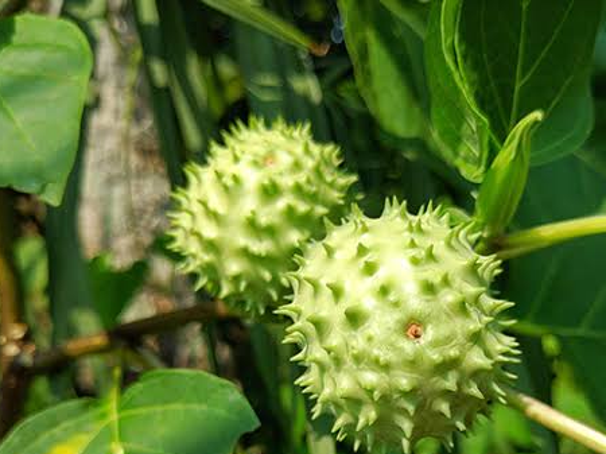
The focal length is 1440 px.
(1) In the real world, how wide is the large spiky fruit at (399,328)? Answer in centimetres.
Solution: 4.0
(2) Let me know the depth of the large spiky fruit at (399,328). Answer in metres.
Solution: 0.237
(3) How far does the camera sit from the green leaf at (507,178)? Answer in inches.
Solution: 9.9
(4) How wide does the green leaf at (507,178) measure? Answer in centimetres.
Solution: 0.7
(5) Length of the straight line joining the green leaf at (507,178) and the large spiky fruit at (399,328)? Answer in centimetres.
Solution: 3.5
